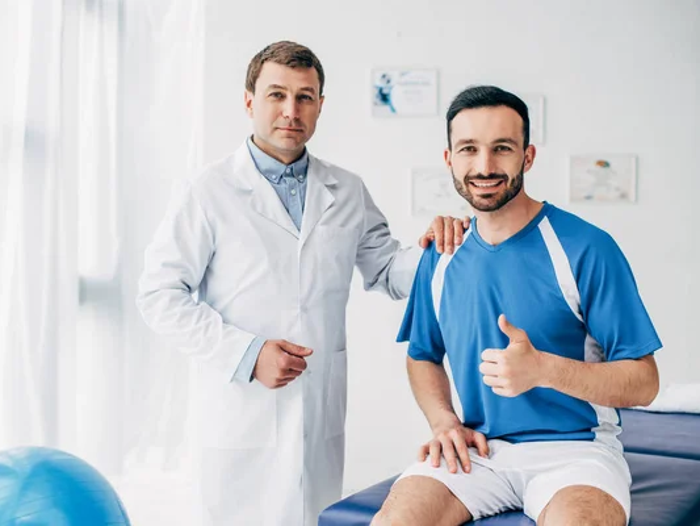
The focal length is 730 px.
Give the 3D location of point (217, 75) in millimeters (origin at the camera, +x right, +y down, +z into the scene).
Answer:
(-665, -938, 3656)

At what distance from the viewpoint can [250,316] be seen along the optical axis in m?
1.94

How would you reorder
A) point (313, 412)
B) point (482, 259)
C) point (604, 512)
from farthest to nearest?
point (313, 412) → point (482, 259) → point (604, 512)

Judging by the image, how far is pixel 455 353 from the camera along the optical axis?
1674 mm

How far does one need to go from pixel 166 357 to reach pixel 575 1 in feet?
8.50

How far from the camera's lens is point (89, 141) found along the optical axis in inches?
116

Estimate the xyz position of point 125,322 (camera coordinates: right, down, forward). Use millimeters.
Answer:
(-1015, 270, 3285)

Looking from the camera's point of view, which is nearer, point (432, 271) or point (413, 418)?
point (432, 271)

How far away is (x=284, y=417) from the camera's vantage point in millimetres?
1906

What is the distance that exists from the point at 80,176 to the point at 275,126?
4.39 feet

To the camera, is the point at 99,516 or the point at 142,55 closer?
the point at 99,516

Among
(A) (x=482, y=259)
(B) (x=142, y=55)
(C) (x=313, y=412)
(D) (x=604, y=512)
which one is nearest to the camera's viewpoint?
(D) (x=604, y=512)

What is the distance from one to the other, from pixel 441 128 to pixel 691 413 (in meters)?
1.72

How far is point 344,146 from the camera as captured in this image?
364 cm

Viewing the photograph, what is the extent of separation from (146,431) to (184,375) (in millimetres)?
319

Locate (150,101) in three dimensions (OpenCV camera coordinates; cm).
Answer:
(-93, -75, 340)

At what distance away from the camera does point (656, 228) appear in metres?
3.50

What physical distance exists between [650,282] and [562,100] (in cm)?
96

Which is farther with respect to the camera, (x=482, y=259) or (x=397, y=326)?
(x=397, y=326)

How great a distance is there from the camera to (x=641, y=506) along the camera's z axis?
5.15 ft

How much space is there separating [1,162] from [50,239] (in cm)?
34

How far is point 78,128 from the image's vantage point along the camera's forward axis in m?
2.76

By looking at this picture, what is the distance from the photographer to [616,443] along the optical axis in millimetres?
1584
